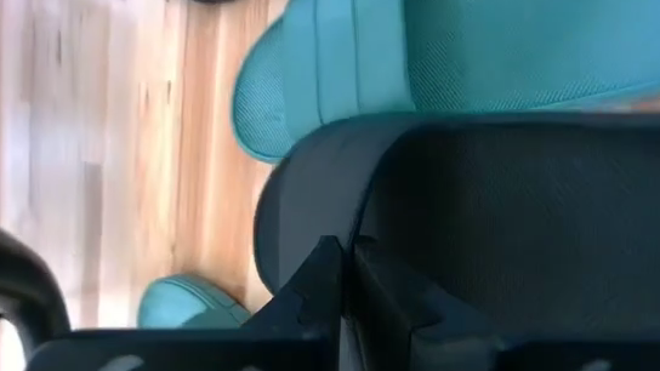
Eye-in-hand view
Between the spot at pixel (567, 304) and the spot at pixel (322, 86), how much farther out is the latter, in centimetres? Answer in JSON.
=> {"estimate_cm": 7.7}
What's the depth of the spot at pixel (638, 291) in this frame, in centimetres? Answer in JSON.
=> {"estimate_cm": 11.6}
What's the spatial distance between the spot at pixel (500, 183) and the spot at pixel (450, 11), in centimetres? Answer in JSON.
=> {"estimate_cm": 11.4}
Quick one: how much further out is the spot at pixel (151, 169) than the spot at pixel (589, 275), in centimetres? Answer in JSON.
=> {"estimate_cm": 21.6}
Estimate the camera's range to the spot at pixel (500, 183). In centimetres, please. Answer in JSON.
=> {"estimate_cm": 11.6}
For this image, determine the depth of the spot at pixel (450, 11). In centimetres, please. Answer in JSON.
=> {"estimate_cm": 19.3}
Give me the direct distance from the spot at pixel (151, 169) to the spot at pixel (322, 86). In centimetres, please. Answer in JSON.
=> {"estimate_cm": 20.8}
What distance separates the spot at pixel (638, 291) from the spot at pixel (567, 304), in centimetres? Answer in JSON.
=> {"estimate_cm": 2.1}
